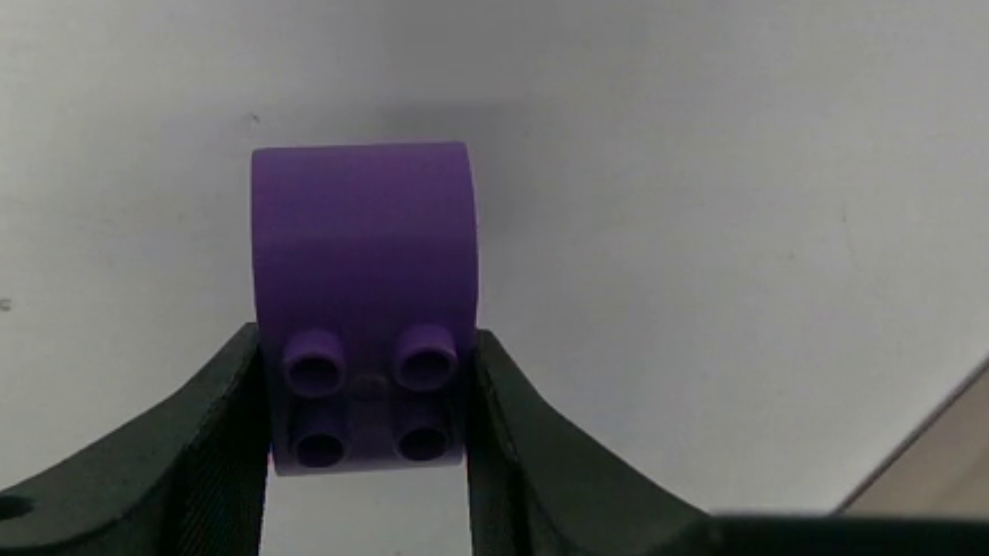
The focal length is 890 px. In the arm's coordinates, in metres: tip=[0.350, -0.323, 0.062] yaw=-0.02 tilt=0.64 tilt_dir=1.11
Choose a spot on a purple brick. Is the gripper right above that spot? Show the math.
Purple brick: pixel (361, 237)
Spot straight below the gripper: (371, 342)
Error right in the image ≈ -0.005 m
Error up in the image ≈ 0.023 m
Image right, in the arm's axes = (cos(yaw), sin(yaw)) = (cos(-0.02), sin(-0.02)) = (1.000, -0.020)
Image up, in the arm's axes = (-sin(yaw), cos(yaw)) = (0.020, 1.000)
Move = error right × image right + error up × image up = -0.005 × (1.000, -0.020) + 0.023 × (0.020, 1.000) = (-0.005, 0.023) m
Goal = tip + move = (0.350, -0.323) + (-0.005, 0.023) = (0.345, -0.300) m
Length of the move = √((-0.005)² + 0.023²) = 0.024 m
Lined up (within 0.02 m)? 0.024 ≥ 0.02, so no
